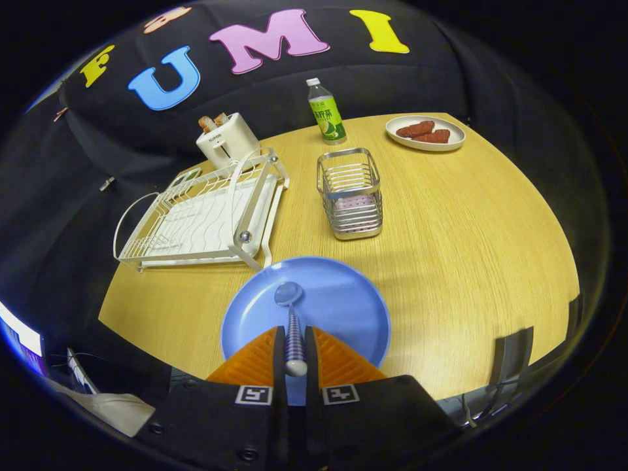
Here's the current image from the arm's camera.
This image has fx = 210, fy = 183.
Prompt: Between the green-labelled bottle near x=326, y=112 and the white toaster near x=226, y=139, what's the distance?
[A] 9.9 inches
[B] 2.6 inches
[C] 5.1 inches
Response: A

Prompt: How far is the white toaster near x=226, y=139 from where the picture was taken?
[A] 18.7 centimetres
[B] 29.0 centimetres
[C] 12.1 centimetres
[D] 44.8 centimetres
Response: D

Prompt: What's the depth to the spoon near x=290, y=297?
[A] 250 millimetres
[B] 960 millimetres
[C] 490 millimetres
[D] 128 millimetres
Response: A

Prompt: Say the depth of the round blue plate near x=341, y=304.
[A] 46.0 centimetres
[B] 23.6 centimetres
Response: B

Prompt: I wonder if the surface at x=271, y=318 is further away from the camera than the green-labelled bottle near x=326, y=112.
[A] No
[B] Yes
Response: A

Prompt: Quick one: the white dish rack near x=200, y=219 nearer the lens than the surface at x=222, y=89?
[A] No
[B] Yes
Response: B

